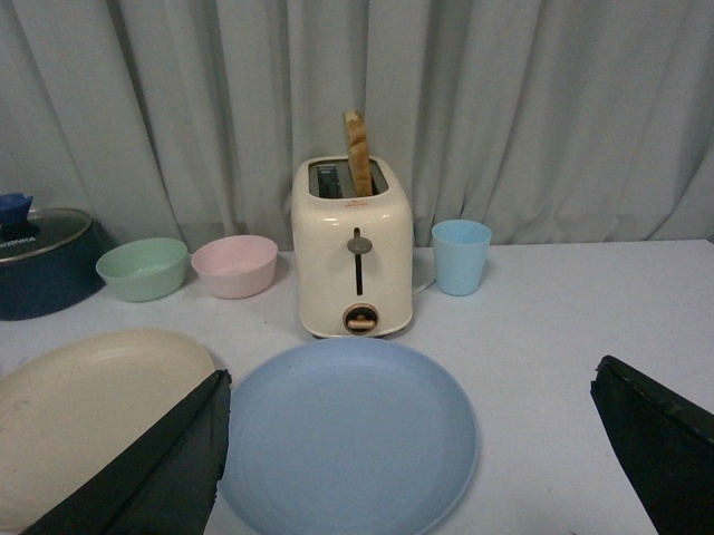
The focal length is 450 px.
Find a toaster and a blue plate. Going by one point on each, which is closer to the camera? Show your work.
Toaster: pixel (353, 240), depth ~ 43.2 cm
Blue plate: pixel (353, 435), depth ~ 39.3 cm
Compare the depths: 39.3 < 43.2
Closer to the camera: blue plate
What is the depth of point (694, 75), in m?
0.566
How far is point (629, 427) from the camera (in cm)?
8.6
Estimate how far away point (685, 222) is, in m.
0.695
